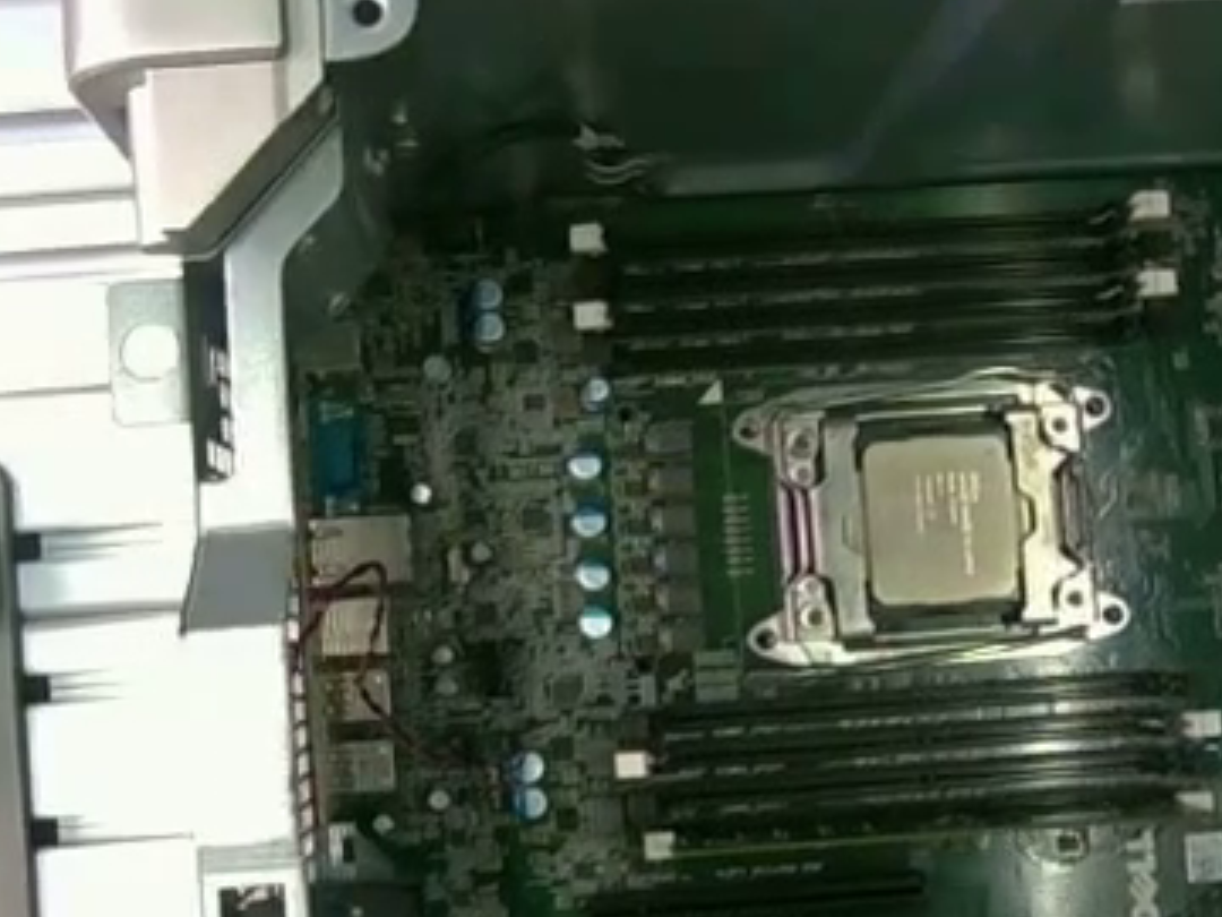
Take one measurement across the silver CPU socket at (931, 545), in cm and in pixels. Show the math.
Actual size ≈ 7.0 cm
Opposite edges: (920, 388), (940, 653)
Size in the image = √((940 - 920)² + (653 - 388)²) = 266 px
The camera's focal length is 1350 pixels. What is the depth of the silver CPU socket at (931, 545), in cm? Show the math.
Distance from the camera = focal length · actual size / size in the image = 1350 · 7.0 / 266 = 35.5 cm
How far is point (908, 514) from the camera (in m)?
0.352
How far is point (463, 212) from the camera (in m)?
0.359
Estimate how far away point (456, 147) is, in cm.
31.3
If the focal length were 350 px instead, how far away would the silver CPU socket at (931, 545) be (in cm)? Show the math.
Distance from the camera = focal length · actual size / size in the image = 350 · 7.0 / 266 = 9.2 cm
